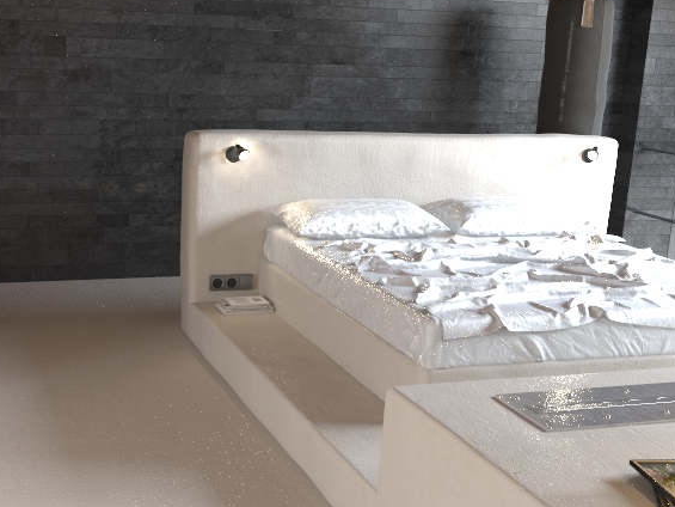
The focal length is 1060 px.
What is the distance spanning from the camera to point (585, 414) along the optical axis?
321 cm

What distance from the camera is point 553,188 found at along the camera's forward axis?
6393 mm

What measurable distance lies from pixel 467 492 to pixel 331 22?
4864 millimetres

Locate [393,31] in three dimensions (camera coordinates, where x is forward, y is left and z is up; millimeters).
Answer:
(7419, -377, 1517)

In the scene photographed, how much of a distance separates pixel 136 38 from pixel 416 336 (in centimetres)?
350

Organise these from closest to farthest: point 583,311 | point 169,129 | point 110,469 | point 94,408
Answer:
point 110,469 → point 583,311 → point 94,408 → point 169,129

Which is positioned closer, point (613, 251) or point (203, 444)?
point (203, 444)

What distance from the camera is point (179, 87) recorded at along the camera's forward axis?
6.89 m

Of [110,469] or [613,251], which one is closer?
[110,469]

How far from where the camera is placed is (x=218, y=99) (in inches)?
276

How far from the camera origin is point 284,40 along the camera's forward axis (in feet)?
23.3

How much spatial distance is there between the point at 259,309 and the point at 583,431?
8.79ft

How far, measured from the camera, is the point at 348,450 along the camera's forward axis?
3783 millimetres

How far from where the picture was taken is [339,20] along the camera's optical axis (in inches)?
285

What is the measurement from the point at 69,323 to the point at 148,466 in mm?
2061

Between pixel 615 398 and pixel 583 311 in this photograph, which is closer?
pixel 615 398

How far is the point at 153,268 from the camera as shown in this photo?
7.07 meters

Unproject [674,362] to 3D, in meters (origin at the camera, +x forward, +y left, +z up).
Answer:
(4.45, -1.37, -0.45)

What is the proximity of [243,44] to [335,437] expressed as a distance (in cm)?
376

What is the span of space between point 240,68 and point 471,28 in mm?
1728

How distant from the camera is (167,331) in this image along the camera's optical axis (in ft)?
19.1

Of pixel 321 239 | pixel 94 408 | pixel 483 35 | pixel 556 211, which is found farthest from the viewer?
pixel 483 35

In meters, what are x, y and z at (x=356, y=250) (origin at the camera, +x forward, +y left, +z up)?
(5.12, -0.09, 0.01)
